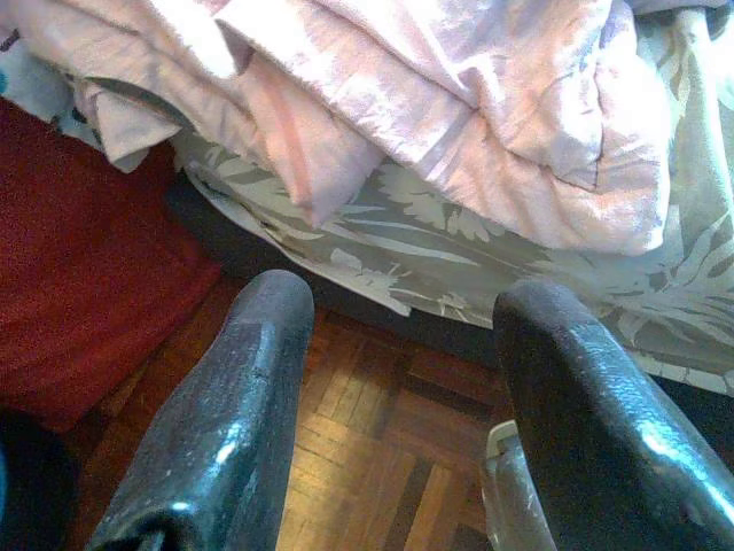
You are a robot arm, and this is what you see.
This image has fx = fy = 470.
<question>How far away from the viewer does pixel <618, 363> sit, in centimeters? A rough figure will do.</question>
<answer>7 cm</answer>
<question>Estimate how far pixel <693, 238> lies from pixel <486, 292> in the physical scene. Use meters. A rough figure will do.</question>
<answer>0.18 m</answer>
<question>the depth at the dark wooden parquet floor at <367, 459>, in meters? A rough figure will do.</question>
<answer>0.63 m</answer>
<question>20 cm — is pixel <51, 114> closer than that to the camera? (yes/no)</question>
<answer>no</answer>
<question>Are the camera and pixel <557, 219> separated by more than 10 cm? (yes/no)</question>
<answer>yes</answer>
